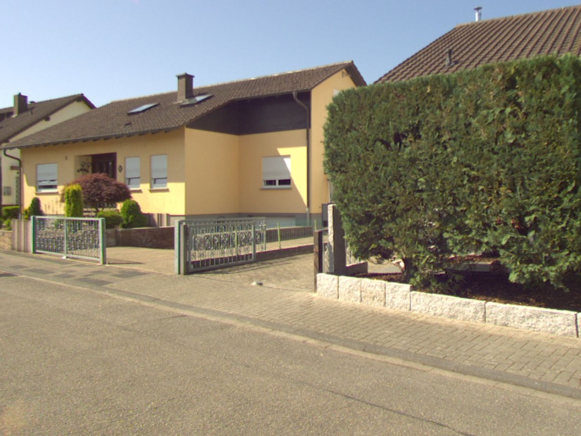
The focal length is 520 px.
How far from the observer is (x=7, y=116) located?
39979 mm

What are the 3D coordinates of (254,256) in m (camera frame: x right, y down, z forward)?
(-0.80, 0.85, 11.95)

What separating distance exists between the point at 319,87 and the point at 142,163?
7.65 metres

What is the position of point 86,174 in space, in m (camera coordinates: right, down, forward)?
(-9.27, -1.98, 24.05)

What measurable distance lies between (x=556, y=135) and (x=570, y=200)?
0.69 metres

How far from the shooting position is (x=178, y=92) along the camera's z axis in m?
24.1

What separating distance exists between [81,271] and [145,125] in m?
10.6

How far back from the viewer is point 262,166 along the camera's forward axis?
2150cm

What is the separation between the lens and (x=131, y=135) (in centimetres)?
1984

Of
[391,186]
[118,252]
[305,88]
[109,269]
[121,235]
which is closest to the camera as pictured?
[391,186]

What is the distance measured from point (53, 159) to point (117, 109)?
5.15 meters

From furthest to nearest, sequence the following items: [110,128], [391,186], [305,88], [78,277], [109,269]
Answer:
[110,128], [305,88], [109,269], [78,277], [391,186]

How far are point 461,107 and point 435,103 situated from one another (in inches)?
13.1

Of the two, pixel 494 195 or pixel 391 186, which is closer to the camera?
pixel 494 195

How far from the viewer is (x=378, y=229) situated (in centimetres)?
731

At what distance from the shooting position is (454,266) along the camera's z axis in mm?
6700

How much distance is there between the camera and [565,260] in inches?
225

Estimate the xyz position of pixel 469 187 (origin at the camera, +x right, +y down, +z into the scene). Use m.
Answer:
(2.12, -0.35, 6.03)

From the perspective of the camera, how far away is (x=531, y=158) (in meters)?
5.54

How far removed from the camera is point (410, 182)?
21.9 ft

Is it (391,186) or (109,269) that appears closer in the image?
(391,186)

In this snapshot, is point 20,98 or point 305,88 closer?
point 305,88

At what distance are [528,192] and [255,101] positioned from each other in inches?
670
